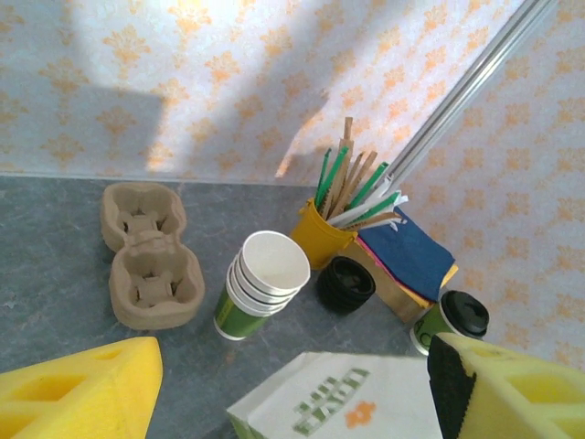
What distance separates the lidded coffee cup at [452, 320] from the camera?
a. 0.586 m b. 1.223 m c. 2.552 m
a
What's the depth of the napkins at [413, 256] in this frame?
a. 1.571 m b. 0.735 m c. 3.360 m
b
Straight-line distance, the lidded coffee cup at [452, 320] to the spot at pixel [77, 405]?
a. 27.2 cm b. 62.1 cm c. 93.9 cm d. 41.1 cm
b
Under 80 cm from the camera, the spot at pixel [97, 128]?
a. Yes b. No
a
